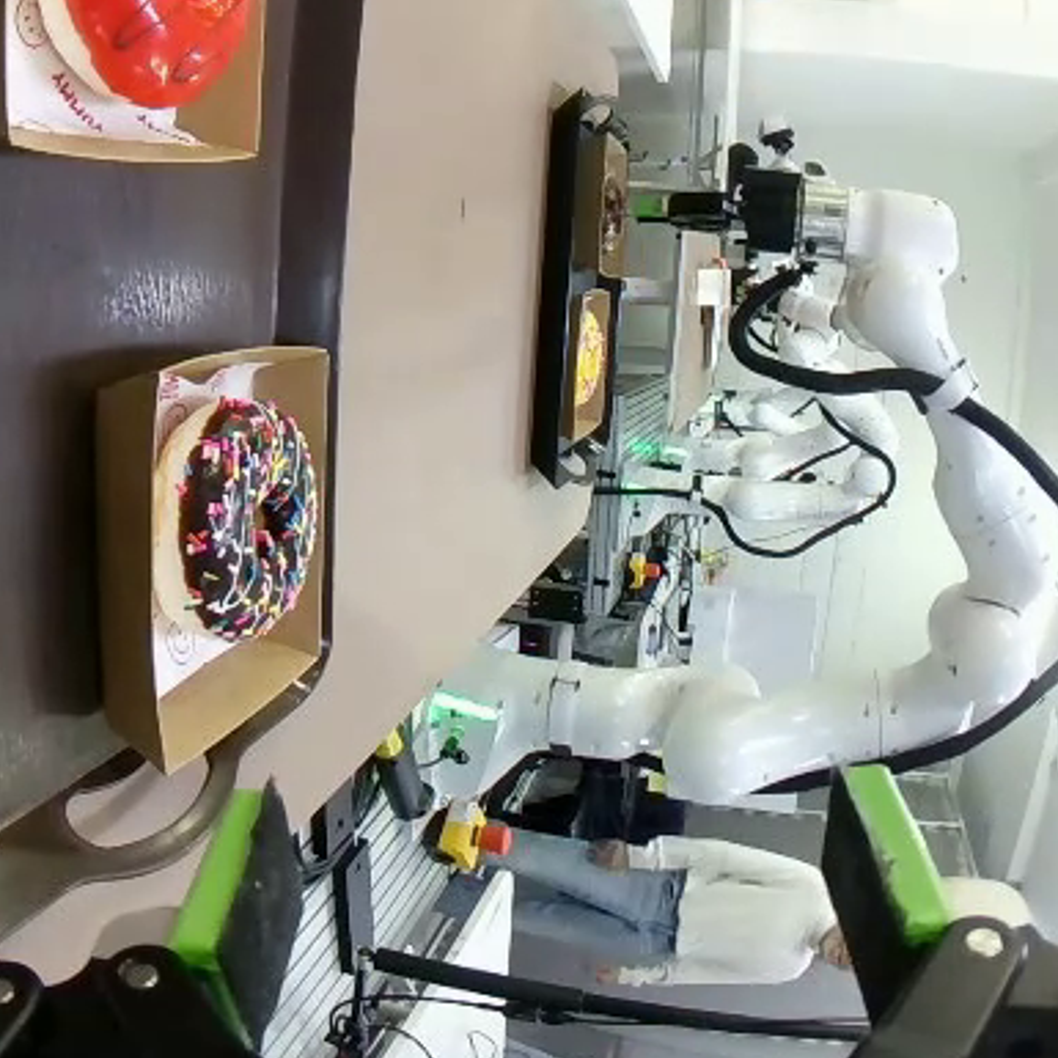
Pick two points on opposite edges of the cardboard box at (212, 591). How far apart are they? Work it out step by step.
Real size ≈ 14.7 cm
Edges: (212, 355), (212, 743)
Apparent size = 743 − 355 = 388 px
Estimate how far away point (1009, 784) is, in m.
4.003
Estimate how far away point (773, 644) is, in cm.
268.7
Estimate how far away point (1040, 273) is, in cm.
425.7
